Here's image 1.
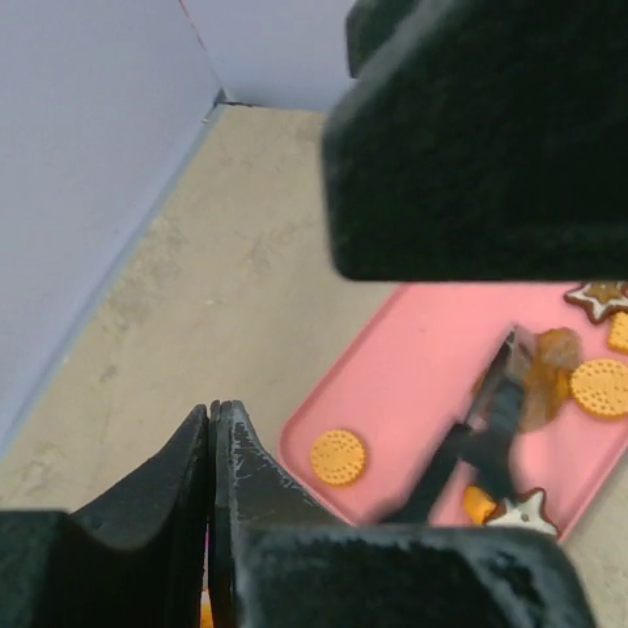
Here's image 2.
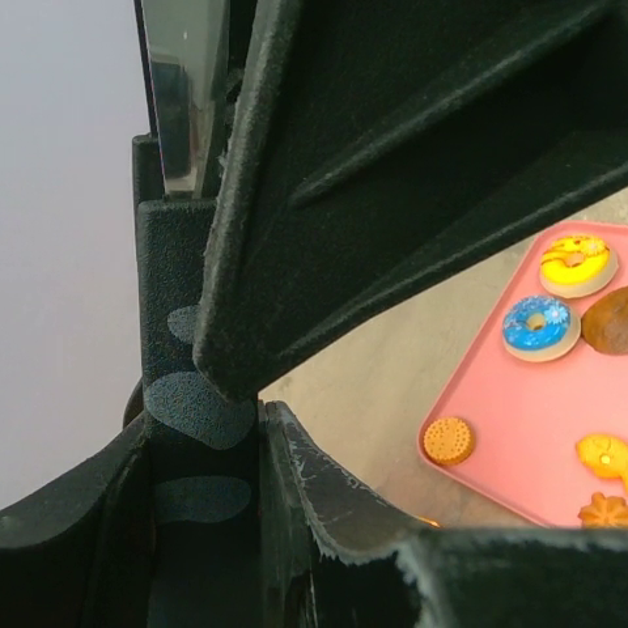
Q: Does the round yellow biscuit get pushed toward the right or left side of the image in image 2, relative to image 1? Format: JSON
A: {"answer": "right"}
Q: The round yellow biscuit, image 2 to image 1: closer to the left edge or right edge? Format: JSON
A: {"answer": "left edge"}
